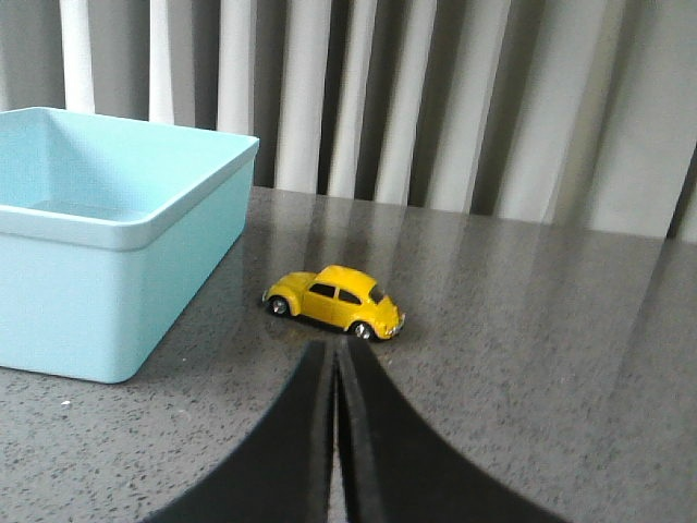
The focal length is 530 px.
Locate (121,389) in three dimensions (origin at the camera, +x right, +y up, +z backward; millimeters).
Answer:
(-134, -89, -316)

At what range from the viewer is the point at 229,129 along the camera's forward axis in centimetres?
76.3

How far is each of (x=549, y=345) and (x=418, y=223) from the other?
0.30m

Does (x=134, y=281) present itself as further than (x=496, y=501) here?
Yes

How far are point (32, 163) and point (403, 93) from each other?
45.8cm

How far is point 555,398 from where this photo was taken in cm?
36.4

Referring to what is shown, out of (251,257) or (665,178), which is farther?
(665,178)

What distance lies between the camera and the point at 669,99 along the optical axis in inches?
28.49

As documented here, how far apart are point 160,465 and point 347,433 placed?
0.715 ft

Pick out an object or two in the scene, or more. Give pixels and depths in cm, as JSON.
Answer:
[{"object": "beetle", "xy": [335, 302], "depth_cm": 40.5}, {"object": "blue box", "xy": [104, 233], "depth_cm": 27.3}]

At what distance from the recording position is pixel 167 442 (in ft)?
0.92

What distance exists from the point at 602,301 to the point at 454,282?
145 mm

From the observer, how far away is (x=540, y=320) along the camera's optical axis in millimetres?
474

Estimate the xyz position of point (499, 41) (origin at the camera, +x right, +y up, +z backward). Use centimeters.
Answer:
(19.9, 25.8, -71.1)

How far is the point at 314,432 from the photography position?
0.254ft

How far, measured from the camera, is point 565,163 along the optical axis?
29.76 inches

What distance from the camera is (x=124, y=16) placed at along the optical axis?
0.74m

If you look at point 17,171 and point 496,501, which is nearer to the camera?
point 496,501
